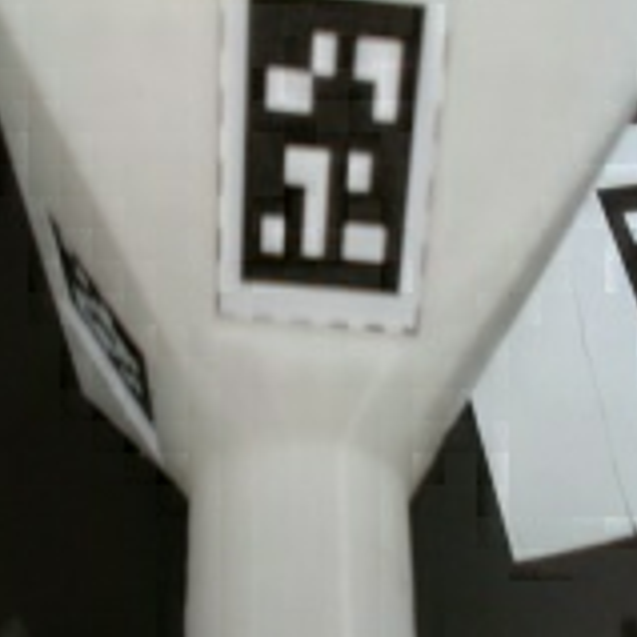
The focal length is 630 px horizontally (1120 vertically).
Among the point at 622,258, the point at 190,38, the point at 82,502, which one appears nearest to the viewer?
the point at 190,38

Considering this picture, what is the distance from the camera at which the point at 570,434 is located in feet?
0.506

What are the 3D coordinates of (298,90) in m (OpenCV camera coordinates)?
(-0.002, -0.015, 0.073)

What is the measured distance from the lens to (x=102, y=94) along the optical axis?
71 mm

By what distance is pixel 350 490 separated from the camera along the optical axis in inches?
3.31

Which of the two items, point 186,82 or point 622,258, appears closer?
point 186,82

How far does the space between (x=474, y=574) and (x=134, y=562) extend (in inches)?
2.82

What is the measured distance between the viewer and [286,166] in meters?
0.075

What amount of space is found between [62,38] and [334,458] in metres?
0.044

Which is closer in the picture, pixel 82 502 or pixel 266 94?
pixel 266 94

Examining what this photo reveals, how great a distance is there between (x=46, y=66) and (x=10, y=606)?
75mm

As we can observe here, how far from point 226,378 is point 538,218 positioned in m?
0.041

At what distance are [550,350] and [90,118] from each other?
12.6cm

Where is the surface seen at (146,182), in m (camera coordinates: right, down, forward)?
(-0.020, -0.009, 0.074)

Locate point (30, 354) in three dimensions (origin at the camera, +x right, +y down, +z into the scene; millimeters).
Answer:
(-66, 5, 142)

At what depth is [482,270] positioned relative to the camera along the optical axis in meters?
0.081

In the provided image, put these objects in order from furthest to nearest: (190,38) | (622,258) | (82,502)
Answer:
(622,258), (82,502), (190,38)

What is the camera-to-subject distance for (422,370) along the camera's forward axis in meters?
0.084

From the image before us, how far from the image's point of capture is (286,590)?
7.9 cm

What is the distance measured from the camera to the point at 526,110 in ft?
0.250

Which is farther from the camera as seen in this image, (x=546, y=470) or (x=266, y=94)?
(x=546, y=470)

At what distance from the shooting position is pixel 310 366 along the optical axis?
0.082 meters
